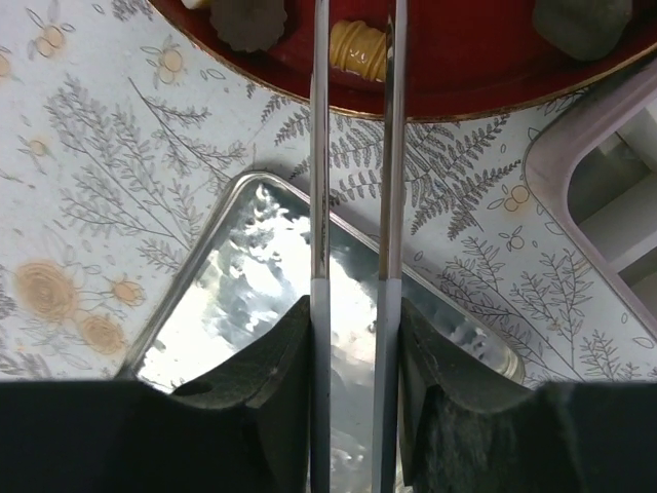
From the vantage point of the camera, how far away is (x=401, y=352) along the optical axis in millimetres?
104

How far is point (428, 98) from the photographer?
0.19 metres

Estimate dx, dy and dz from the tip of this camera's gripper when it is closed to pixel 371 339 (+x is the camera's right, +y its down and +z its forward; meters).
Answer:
(0.014, 0.031, 0.095)

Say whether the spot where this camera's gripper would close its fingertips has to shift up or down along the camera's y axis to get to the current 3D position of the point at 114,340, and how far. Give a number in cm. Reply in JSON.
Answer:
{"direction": "down", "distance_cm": 3.8}

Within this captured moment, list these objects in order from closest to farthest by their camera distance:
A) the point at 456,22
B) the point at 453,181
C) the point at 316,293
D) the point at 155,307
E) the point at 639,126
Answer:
the point at 316,293 < the point at 639,126 < the point at 456,22 < the point at 453,181 < the point at 155,307

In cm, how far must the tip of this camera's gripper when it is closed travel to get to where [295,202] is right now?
9.2

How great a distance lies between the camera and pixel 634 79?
0.501ft

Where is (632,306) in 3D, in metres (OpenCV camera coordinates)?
(0.117, 0.023, 0.162)

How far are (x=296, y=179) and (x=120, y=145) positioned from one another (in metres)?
0.09

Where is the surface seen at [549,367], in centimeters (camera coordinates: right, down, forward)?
(12.0, 6.5, 23.1)

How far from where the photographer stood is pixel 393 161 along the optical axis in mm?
122

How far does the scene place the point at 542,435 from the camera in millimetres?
33

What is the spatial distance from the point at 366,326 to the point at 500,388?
6.70 inches

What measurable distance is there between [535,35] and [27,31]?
0.24 m

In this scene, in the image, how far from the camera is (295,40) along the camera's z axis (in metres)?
0.19

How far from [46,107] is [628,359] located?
1.086ft

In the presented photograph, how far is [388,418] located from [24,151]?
0.800 feet

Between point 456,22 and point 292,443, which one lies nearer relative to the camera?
point 292,443

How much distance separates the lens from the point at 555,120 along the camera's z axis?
0.19 meters

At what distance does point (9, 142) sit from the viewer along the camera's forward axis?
0.817ft

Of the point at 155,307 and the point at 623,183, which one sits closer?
the point at 623,183

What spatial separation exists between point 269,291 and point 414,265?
0.08 m

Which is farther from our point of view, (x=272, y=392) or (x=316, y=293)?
(x=316, y=293)

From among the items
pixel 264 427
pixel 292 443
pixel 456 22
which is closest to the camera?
pixel 264 427

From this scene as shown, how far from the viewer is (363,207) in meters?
0.22

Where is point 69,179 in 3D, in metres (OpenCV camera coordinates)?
(-0.140, -0.036, 0.249)

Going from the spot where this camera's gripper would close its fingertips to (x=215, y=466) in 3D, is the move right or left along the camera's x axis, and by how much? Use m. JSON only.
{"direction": "left", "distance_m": 0.022}
